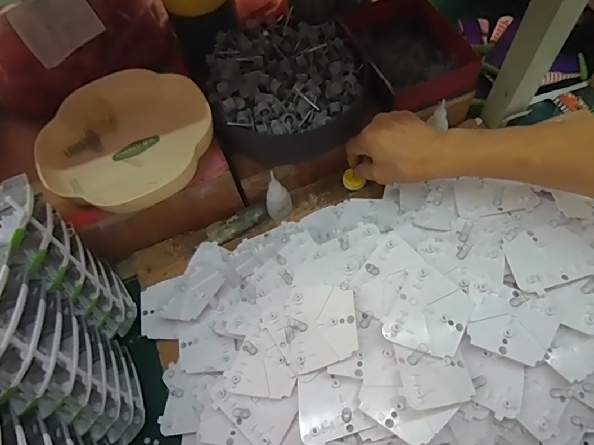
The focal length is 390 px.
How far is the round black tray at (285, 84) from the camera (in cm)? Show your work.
Edge pixels: (204, 92), (392, 92)
Physical size ~ 25.0 cm
Size in pixels = 392 - 204 = 188 px
Distance = focal length * physical size / size in pixels = 390 * 25.0 / 188 = 51.9 cm
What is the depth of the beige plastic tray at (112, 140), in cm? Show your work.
Edge pixels: (35, 139), (212, 139)
Physical size ~ 21.5 cm
Size in pixels = 212 - 35 = 177 px
Distance = focal length * physical size / size in pixels = 390 * 21.5 / 177 = 47.4 cm
